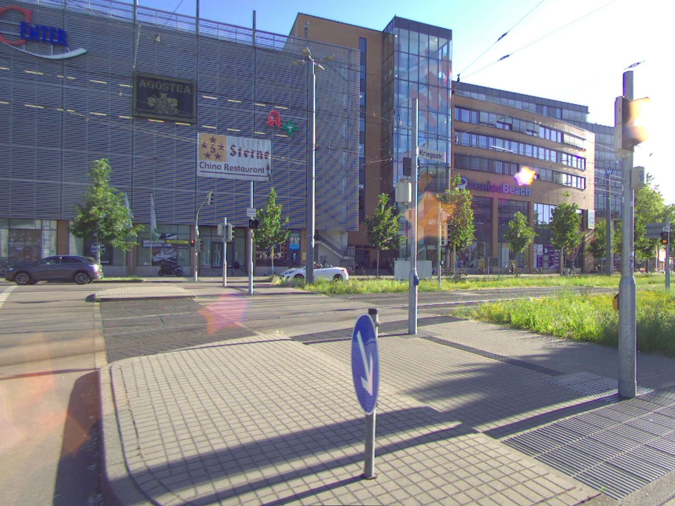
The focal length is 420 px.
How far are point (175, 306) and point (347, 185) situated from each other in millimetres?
33932

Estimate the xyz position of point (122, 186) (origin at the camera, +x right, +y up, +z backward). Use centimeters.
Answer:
(-1911, 566, -3752)

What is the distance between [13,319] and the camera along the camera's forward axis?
375 inches

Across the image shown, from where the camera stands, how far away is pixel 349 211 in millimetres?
44394

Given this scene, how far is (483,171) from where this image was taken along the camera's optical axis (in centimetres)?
5777

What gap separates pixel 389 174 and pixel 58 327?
43858mm

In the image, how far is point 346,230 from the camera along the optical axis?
5071cm

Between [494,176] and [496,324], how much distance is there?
5445 cm

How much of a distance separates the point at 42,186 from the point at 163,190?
30.6 ft

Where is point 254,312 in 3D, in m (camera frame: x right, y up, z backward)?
(-2.17, -1.51, -10.97)

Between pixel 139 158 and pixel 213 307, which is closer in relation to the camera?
pixel 213 307

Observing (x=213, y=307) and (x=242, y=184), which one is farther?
(x=242, y=184)

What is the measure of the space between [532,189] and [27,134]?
6146cm

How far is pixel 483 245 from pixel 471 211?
33303 mm

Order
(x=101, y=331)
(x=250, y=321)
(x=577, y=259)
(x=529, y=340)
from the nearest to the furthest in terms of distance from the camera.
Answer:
(x=529, y=340) → (x=101, y=331) → (x=250, y=321) → (x=577, y=259)

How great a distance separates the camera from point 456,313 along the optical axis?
10.8 m

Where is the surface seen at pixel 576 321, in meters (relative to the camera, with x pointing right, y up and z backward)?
(4.52, -1.25, -7.73)

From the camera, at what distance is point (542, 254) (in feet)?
210

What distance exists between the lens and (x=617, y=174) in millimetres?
4540

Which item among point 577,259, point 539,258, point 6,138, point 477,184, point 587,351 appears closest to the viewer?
point 587,351

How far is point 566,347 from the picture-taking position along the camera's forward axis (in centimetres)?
686

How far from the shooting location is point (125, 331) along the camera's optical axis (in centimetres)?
820

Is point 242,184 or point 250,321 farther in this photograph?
point 242,184
